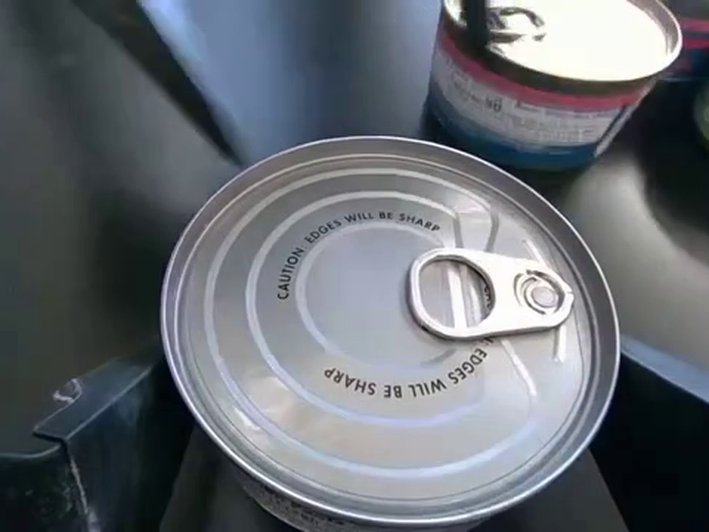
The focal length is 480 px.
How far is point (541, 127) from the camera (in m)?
0.173
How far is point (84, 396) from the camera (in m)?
0.070
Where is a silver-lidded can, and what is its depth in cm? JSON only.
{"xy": [390, 333], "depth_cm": 8.7}
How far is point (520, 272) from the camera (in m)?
0.093
